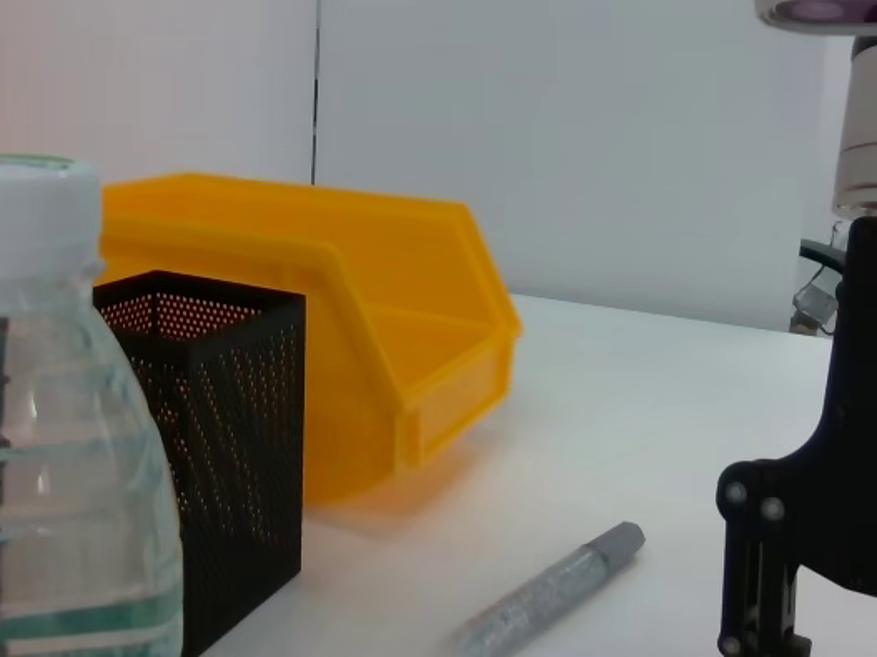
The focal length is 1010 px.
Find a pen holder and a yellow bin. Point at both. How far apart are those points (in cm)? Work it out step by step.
Pen holder: pixel (218, 443), depth ≈ 32.8 cm
Yellow bin: pixel (361, 341), depth ≈ 40.1 cm
Gap across the image ≈ 5.5 cm
Depth gap = 40.1 − 32.8 = 7.3 cm
Straight-line distance = √(gap across the image² + depth gap²) = √(5.5² + 7.3²) = 9.1 cm
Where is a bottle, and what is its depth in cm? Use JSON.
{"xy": [14, 443], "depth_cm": 16.7}
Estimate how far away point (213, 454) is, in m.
0.327
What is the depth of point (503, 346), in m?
0.498
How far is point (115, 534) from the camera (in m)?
0.175
